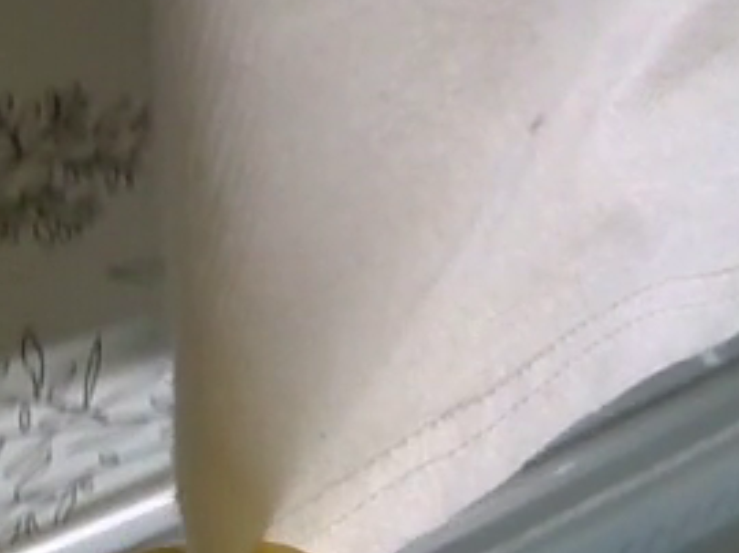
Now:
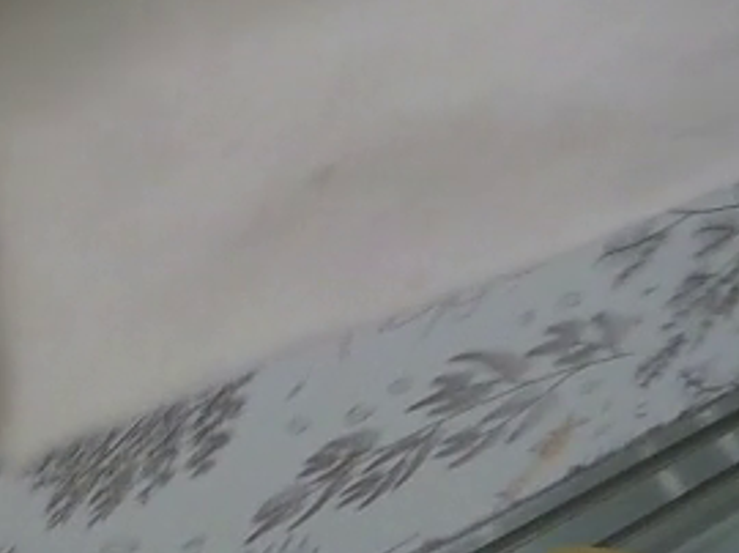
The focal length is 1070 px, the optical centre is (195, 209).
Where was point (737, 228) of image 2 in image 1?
out of view
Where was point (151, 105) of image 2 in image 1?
out of view
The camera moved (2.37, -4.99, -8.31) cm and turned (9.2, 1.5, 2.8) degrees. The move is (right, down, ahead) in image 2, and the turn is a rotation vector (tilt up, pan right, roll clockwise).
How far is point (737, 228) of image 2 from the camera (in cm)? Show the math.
Same point in image 1: out of view, so can't triangulate
Depth ≈ 25.6 cm
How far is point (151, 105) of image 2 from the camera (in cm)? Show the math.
Same point in image 1: out of view, so can't triangulate
Depth ≈ 14.2 cm
